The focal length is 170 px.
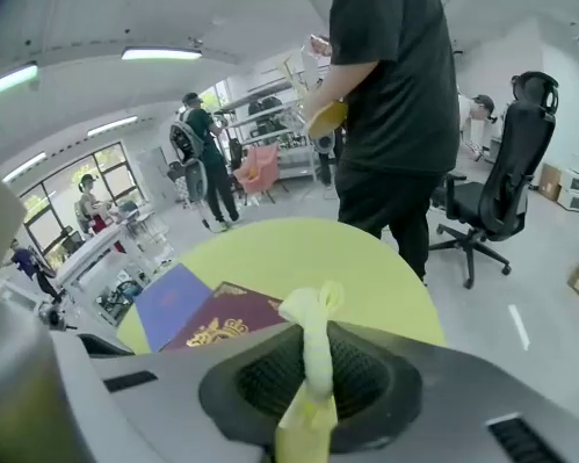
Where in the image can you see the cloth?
(311, 400)

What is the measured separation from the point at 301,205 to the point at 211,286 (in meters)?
2.244

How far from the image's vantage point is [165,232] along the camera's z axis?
10.952ft

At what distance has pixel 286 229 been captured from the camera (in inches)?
17.94

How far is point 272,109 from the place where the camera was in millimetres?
2880

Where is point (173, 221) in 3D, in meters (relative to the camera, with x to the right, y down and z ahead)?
(-2.727, -0.253, 3.839)

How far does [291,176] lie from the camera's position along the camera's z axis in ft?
12.387

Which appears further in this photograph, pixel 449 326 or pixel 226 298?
pixel 449 326

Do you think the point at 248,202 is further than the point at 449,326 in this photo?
Yes

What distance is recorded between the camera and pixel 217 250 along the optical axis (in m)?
0.452

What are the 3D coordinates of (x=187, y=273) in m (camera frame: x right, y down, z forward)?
(-0.244, 0.096, 0.390)

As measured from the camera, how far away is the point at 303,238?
400 mm

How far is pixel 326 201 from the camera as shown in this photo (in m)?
2.429

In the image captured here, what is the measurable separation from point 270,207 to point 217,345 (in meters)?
2.734

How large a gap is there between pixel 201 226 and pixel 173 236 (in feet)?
2.106

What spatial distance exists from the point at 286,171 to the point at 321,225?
3.627m

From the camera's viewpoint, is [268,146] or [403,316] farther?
[268,146]

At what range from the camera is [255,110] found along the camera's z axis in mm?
3152
